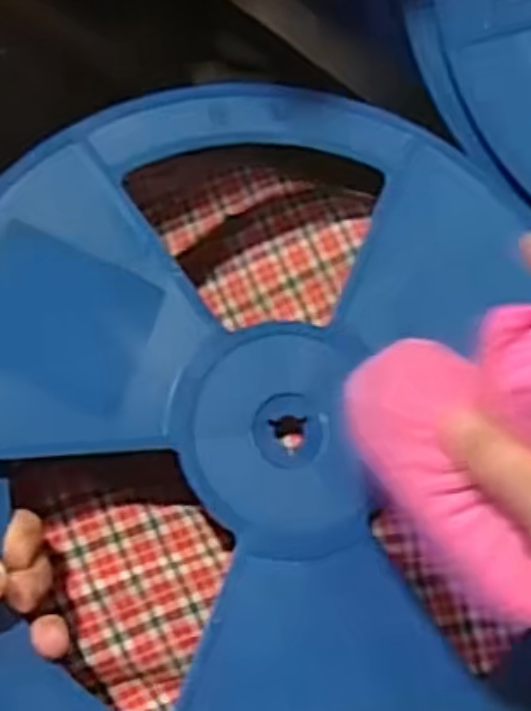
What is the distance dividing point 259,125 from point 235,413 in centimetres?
14.0

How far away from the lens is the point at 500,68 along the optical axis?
47.4 cm

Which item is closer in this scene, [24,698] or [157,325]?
[24,698]

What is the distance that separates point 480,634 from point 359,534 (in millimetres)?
70

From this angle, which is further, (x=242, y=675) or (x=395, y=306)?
(x=395, y=306)

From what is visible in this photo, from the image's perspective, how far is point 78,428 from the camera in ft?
1.302

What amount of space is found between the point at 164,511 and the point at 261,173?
20.0 cm

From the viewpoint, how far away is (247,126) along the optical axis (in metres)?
0.456

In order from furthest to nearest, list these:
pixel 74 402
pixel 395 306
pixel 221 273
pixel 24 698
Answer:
1. pixel 221 273
2. pixel 395 306
3. pixel 74 402
4. pixel 24 698

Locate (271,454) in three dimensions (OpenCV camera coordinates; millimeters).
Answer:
(3, 43, 417)

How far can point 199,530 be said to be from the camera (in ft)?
1.419

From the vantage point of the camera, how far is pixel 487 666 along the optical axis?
1.381 ft

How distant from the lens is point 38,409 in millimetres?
393

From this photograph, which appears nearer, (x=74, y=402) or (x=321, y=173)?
(x=74, y=402)

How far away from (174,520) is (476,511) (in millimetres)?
145

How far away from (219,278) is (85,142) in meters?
0.110

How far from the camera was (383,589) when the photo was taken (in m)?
0.414

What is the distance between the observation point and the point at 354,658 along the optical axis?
404 mm

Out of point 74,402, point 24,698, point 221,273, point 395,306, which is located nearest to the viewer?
point 24,698

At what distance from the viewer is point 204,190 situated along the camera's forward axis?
53.4 cm

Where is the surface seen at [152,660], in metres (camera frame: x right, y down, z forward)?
(-0.050, 0.134, 0.423)

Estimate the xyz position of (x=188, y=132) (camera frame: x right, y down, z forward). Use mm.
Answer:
(-35, -103, 445)

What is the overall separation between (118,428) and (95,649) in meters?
0.099
